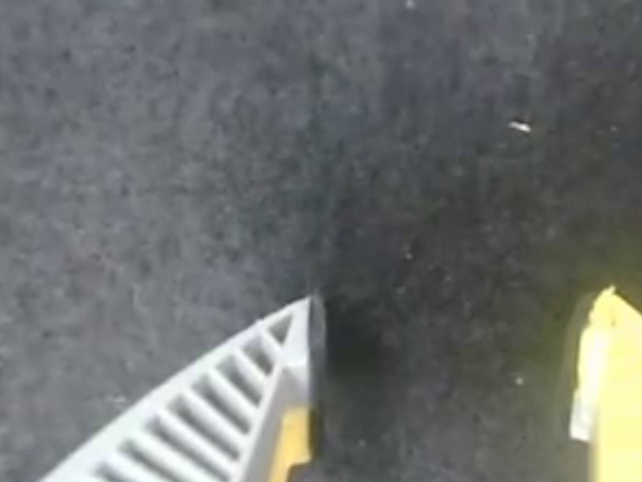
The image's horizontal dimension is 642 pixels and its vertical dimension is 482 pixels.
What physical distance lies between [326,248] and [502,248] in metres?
0.021

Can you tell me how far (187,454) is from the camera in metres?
0.099

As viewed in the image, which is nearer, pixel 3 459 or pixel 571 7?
pixel 571 7

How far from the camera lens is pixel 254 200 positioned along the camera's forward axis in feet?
0.382

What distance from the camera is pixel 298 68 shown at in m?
0.111

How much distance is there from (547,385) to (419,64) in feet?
0.141

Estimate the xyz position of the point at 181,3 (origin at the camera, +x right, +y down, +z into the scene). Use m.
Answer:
(-0.015, -0.026, 0.109)

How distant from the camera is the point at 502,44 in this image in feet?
0.355

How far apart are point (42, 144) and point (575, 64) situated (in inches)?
2.42

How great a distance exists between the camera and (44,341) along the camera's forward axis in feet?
0.409

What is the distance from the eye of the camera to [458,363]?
0.121 meters

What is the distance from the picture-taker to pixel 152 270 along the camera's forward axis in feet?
0.395

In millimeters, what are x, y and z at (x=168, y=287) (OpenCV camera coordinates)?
(-18, 6, 121)

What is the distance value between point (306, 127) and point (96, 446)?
0.134 ft

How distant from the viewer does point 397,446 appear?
0.126 meters

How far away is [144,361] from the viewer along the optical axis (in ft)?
0.408

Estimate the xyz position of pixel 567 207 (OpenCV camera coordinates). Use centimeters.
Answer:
(2.9, -0.4, 11.4)

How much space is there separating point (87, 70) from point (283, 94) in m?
0.022
